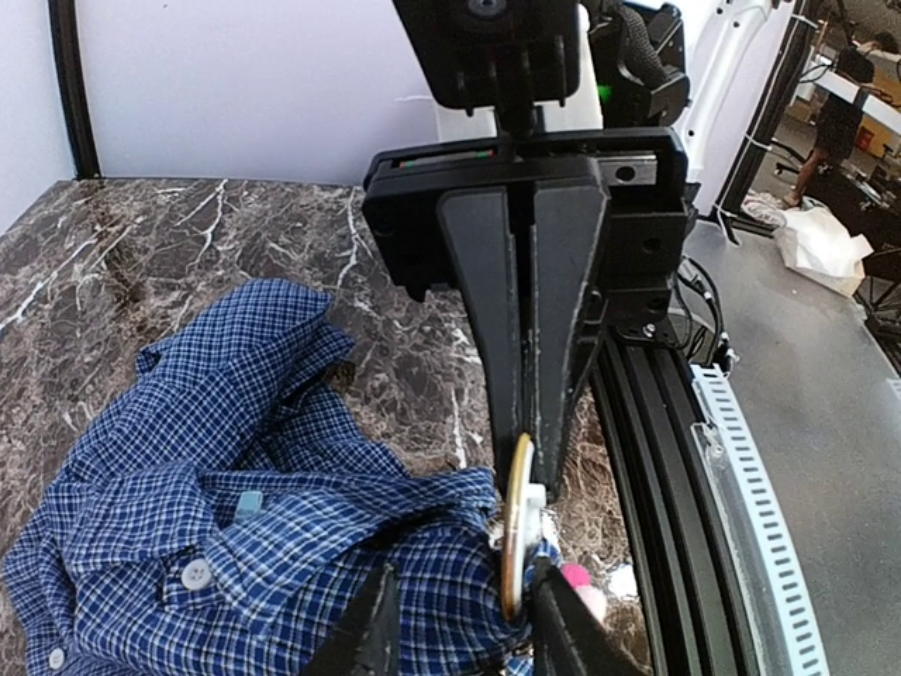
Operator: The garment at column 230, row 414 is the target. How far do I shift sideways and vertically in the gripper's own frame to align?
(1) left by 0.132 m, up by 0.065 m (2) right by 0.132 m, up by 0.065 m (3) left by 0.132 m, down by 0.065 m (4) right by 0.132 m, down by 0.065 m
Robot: (3) left by 0.132 m, down by 0.065 m
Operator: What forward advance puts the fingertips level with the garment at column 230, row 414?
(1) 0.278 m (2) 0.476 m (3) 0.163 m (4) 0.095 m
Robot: (3) 0.163 m
